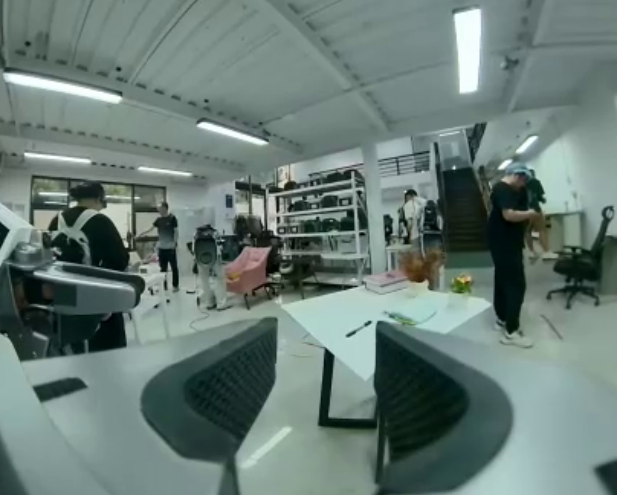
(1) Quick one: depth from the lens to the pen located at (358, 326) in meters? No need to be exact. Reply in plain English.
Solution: 0.8 metres from the camera.
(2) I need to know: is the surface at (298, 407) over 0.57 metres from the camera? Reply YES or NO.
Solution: YES
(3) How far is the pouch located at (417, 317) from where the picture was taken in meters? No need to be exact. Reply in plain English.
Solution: Depth: 0.8 metres.
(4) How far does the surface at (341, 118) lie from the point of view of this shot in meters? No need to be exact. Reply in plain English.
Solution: Looks like 3.1 metres.
